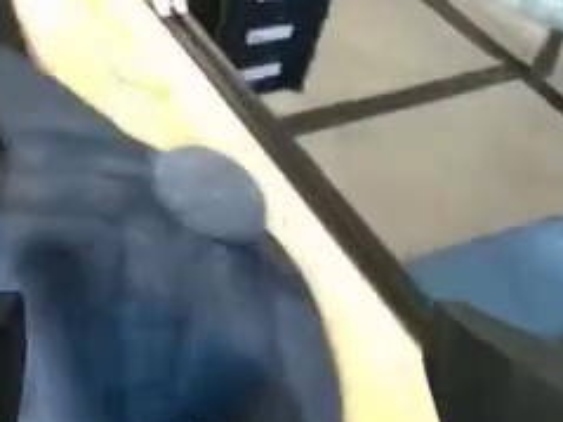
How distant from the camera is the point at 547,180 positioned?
1808mm

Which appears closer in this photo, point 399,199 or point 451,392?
point 451,392

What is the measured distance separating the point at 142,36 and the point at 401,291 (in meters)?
0.220

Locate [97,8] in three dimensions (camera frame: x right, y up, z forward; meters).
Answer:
(-0.116, 0.127, 0.466)

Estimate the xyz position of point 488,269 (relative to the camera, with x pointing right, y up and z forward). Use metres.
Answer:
(0.170, -0.049, 0.668)

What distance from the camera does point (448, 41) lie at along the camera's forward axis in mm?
2150

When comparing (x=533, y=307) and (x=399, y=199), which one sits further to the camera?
(x=399, y=199)

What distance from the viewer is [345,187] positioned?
1.613 metres

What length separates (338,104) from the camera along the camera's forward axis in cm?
181.4

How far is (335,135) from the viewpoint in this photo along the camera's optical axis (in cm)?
172.7

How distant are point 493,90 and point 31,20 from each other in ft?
5.675

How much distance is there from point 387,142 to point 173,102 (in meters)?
1.367

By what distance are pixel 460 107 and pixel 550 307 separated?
4.416 ft

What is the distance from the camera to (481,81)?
6.682ft

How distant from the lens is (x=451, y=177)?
5.664 feet

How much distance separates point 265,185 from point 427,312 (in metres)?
0.099

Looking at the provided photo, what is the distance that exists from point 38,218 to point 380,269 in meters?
0.254

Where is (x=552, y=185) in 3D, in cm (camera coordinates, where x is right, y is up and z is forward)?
(59.4, 5.8, 179.9)

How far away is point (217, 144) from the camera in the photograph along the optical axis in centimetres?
40.2

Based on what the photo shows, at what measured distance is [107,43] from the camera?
445 millimetres

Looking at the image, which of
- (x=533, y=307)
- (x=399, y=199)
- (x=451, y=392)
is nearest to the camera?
(x=451, y=392)

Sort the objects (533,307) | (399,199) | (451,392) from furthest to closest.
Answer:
(399,199) > (533,307) > (451,392)
